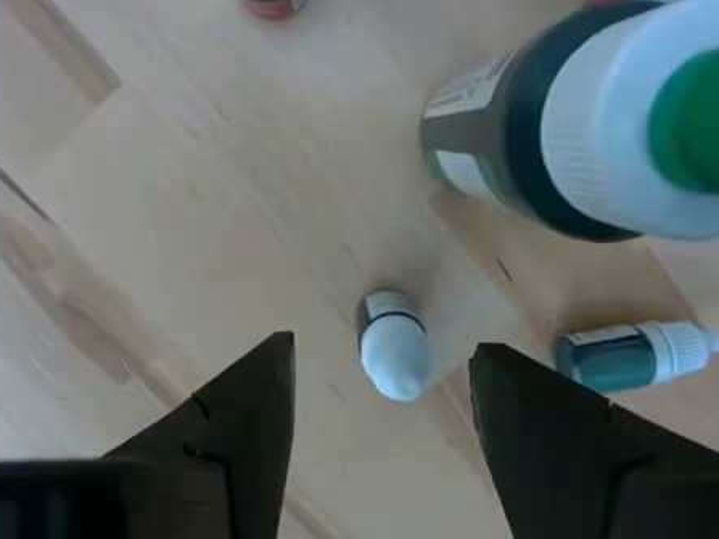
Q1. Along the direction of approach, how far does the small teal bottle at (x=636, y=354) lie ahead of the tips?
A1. approx. 34 millimeters

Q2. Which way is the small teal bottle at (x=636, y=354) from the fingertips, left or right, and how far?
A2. 73 millimeters right

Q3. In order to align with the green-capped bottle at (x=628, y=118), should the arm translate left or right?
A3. right

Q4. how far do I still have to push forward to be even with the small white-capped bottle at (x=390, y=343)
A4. approx. 16 millimeters

